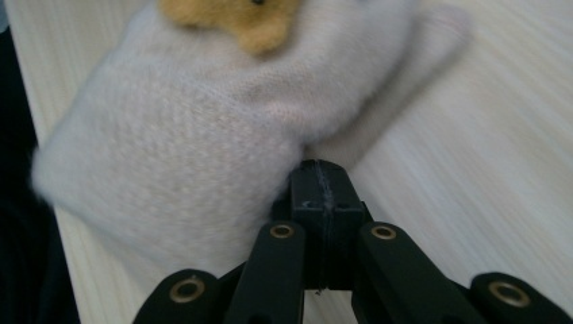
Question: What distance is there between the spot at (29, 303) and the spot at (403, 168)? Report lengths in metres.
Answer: 0.261

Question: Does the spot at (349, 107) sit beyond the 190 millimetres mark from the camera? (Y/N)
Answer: N.

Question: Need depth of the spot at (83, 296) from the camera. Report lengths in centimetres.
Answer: 11.4

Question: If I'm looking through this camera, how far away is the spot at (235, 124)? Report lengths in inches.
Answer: 4.2

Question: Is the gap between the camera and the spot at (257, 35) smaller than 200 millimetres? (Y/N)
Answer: Y.

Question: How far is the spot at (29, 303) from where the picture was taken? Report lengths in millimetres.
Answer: 204

